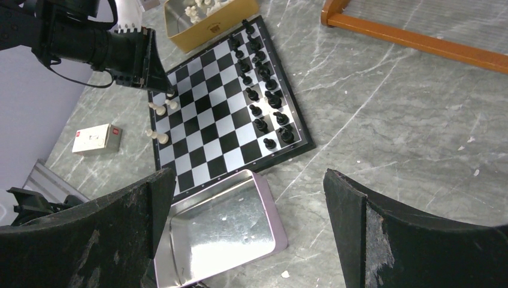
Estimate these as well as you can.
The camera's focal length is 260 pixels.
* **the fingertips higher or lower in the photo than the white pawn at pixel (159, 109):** Lower.
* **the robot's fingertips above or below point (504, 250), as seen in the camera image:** Above.
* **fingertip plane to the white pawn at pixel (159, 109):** 29.4 cm.
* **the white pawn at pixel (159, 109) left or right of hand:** Left.
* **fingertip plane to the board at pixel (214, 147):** 19.4 cm.
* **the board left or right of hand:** Left.
